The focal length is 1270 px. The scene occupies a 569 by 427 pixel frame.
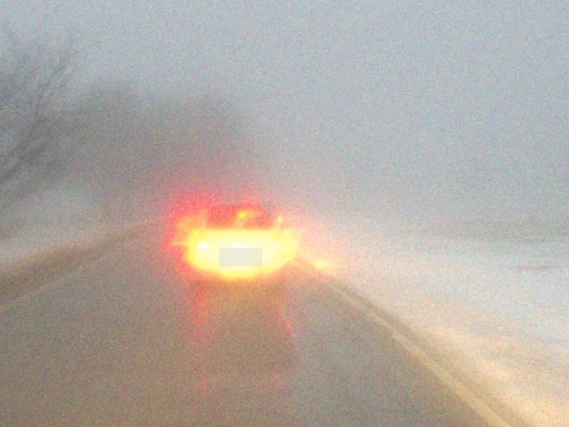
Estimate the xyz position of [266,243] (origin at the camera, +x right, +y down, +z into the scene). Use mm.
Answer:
(-306, 467, 20949)

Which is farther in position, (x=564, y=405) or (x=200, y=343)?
(x=200, y=343)

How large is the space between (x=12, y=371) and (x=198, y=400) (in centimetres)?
243

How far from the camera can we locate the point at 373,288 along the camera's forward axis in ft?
67.9

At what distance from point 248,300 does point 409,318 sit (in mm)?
5556

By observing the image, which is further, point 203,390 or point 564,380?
point 564,380

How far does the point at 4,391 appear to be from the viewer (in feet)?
32.8

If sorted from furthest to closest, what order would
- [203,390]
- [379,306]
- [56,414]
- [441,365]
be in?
1. [379,306]
2. [441,365]
3. [203,390]
4. [56,414]

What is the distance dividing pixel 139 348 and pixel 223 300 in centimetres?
815

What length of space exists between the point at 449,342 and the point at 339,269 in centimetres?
1273

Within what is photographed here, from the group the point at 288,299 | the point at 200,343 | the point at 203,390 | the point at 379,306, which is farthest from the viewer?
the point at 288,299

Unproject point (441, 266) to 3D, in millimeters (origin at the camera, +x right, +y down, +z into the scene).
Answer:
(3825, 1228, 30875)

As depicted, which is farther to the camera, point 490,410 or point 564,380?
point 564,380

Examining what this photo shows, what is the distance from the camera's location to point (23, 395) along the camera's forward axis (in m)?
9.86

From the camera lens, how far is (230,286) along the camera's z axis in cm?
2088

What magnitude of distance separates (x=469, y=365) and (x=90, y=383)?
3333 millimetres

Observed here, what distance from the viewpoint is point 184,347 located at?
12.9 metres

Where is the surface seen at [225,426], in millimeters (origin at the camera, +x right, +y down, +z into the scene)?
(-386, 1314, 8273)

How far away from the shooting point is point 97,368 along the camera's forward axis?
11317 millimetres

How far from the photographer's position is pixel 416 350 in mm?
12436

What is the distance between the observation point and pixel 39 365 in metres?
11.6

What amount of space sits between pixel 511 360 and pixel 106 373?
3698 millimetres

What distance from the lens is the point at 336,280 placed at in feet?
71.9
